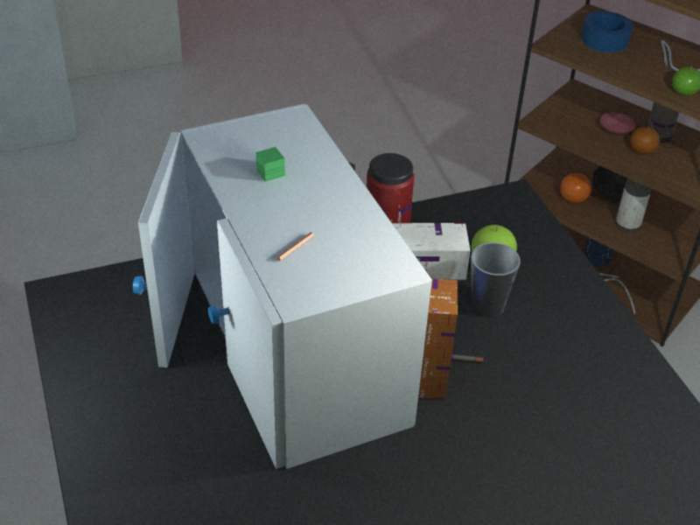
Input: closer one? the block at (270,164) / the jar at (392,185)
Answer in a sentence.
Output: Looking at the block at (270,164) and the jar at (392,185), what sits nearer the lens is the block.
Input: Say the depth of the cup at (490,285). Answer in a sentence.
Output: The cup at (490,285) lies at roughly 5.4 ft from the camera.
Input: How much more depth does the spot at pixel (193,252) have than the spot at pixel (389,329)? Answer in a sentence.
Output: From the viewpoint, the spot at pixel (193,252) is farther than the spot at pixel (389,329) by approximately 1.2 ft.
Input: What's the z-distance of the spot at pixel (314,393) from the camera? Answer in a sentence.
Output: The distance from the camera to the spot at pixel (314,393) is 4.5 ft.
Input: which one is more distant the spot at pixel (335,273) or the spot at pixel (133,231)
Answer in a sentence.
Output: Of the spot at pixel (335,273) and the spot at pixel (133,231), the one farther from the camera is the spot at pixel (133,231).
